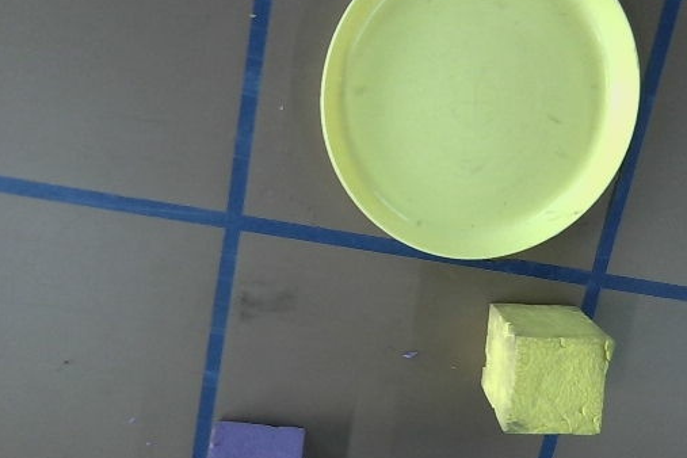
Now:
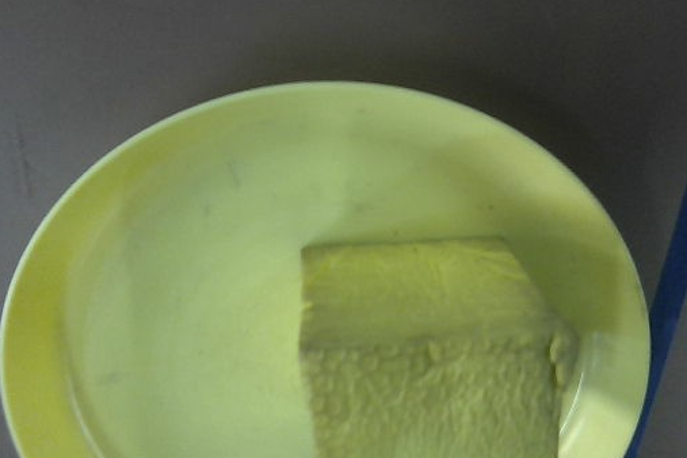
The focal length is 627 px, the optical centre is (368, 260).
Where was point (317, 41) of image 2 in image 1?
out of view
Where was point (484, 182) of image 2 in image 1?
out of view
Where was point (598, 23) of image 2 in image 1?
out of view
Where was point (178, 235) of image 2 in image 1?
out of view
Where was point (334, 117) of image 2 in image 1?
out of view
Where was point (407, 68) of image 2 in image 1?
out of view
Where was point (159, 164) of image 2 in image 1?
out of view
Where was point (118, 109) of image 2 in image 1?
out of view
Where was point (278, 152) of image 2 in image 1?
out of view
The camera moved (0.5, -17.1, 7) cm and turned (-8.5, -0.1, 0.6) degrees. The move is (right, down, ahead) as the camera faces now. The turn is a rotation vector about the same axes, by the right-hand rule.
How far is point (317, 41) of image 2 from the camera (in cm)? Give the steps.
Match in image 1: out of view, so can't triangulate
Depth by eye ≈ 16.0 cm
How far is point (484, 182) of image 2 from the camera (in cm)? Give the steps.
Match in image 1: out of view, so can't triangulate
Depth by eye ≈ 17.1 cm
